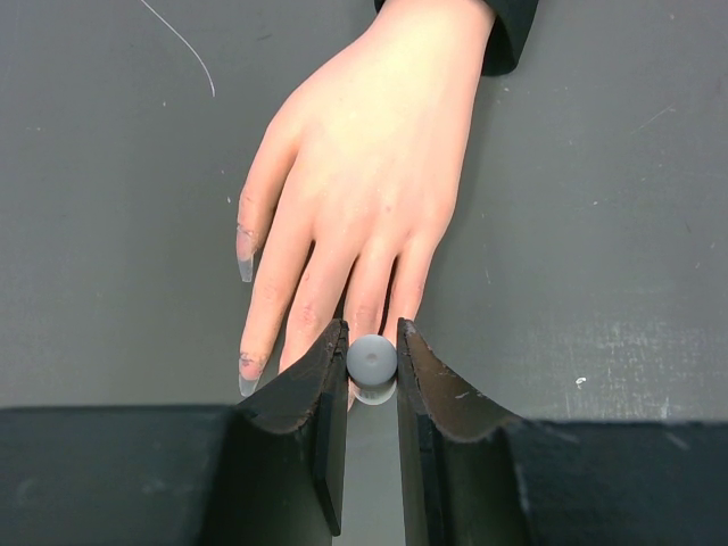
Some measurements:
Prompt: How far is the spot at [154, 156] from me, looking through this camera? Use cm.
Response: Roughly 23.0 cm

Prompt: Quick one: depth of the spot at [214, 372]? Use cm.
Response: Roughly 21.4 cm

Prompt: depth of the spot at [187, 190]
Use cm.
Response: Roughly 22.6 cm

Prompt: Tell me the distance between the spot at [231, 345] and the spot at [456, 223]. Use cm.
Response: Roughly 12.2 cm

